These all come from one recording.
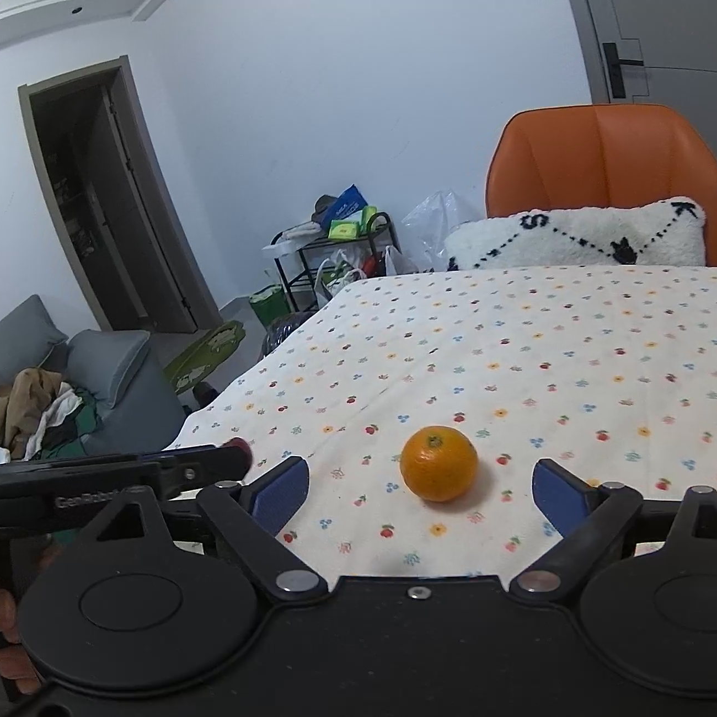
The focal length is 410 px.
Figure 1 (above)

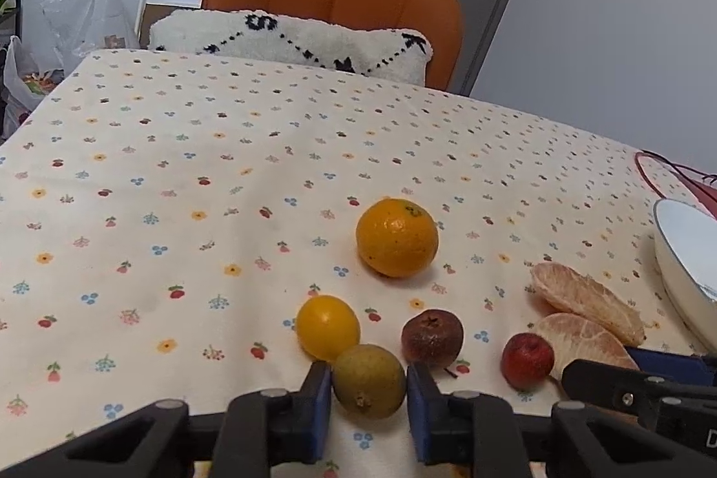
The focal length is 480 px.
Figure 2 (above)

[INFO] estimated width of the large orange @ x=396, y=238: 0.040 metres
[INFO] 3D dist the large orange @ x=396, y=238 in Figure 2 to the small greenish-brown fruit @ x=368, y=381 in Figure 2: 0.088 metres
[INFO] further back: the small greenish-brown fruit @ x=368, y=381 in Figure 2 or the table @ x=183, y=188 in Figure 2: The table
